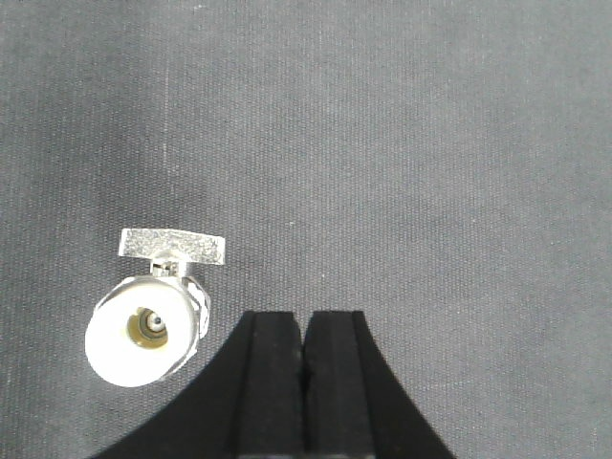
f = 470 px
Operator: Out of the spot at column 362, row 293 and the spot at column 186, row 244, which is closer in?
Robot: the spot at column 186, row 244
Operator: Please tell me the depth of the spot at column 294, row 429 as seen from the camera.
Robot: about 7.0 cm
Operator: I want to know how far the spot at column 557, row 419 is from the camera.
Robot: about 28.5 cm
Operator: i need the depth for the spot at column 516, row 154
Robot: about 29.5 cm
